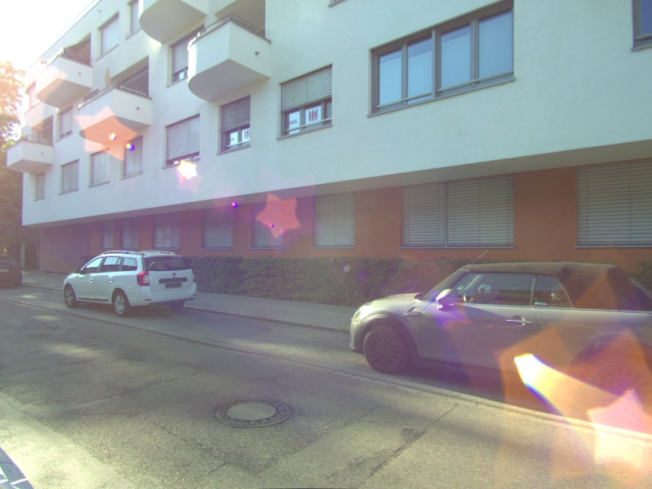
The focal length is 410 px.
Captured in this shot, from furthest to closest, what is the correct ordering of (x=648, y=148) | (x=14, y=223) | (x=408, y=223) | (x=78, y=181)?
(x=14, y=223) > (x=78, y=181) > (x=408, y=223) > (x=648, y=148)

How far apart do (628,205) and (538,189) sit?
60.3 inches

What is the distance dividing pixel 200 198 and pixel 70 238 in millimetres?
15045

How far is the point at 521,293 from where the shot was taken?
447cm

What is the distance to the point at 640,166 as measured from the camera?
771 centimetres

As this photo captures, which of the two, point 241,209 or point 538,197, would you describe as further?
point 241,209

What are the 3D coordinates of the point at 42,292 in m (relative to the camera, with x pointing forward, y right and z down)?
(13.26, -9.53, 1.56)

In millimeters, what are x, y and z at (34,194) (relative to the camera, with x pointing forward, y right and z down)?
(24219, -17952, -2948)

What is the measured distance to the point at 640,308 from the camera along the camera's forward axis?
3.84m

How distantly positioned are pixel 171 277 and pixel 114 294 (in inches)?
57.4

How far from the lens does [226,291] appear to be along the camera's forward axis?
41.9 ft

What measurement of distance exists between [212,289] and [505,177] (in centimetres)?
910

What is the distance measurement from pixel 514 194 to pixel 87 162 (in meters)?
19.0

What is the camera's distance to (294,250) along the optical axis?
1281 centimetres

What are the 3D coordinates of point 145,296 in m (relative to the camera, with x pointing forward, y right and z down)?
(9.09, -4.11, 1.16)

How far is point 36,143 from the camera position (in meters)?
21.7

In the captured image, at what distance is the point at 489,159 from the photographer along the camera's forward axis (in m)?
8.51

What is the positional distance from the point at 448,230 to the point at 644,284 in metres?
5.95

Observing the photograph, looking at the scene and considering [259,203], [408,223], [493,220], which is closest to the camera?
[493,220]

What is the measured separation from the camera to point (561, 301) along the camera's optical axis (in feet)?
13.7

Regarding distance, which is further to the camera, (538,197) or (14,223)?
(14,223)

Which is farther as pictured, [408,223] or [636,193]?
[408,223]

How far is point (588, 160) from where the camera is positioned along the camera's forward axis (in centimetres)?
822
